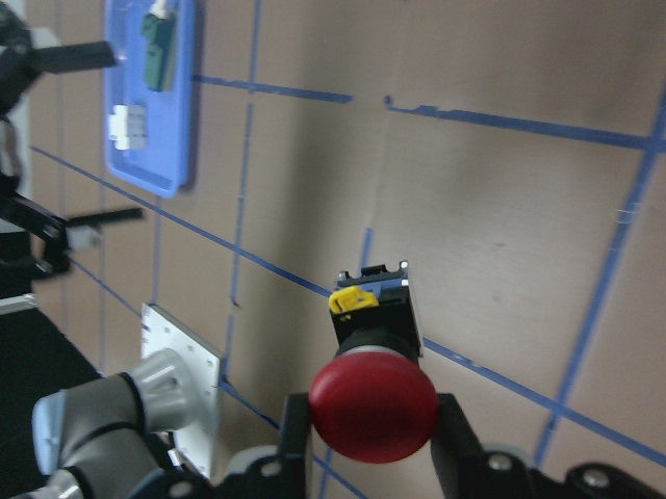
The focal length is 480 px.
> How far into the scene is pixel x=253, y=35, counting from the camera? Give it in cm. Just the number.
63.9
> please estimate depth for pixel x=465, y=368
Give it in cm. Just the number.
49.5
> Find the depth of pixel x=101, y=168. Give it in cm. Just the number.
102.8
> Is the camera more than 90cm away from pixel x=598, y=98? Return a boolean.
false
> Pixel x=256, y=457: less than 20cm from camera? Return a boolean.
true
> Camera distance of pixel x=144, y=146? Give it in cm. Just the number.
87.1
